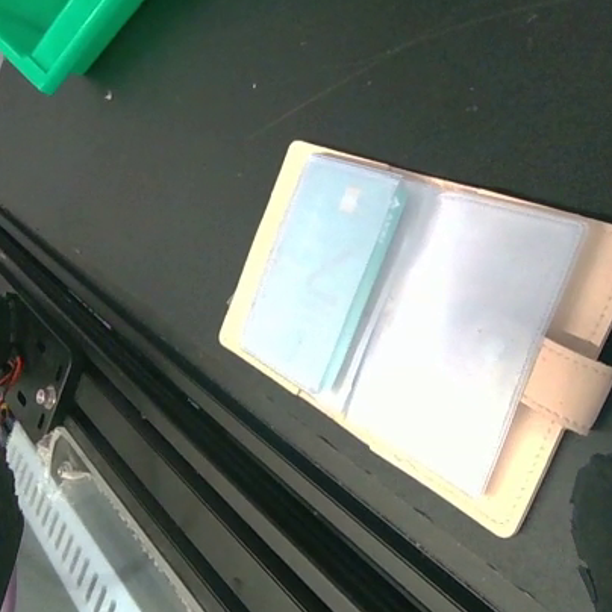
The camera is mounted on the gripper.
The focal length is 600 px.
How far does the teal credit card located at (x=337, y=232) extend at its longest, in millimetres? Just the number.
94

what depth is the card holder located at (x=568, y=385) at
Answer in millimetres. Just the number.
175

